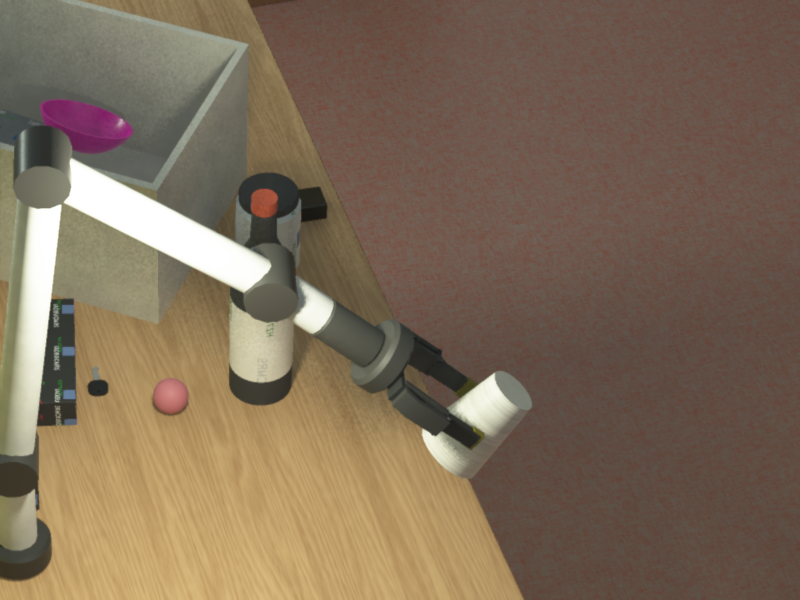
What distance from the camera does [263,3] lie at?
212.58 inches

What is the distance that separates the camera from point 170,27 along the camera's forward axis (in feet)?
11.913

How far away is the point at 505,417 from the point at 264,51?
987 millimetres

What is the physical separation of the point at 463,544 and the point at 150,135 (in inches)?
30.57

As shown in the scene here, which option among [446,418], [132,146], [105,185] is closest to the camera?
[105,185]

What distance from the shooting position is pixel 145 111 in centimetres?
373.6

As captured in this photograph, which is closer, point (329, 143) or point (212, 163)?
point (212, 163)

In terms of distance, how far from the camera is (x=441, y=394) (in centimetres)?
468.5

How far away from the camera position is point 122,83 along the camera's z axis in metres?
3.717

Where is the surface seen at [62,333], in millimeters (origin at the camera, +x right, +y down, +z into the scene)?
(-408, 41, 3480)

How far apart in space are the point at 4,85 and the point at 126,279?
415 millimetres

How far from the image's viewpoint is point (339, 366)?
138.54 inches

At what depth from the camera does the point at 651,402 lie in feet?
15.406

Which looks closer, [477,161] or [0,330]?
[0,330]

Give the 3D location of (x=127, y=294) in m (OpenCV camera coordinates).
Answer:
(-0.335, -0.007, 3.541)

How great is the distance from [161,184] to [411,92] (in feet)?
6.122

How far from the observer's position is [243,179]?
3756 mm
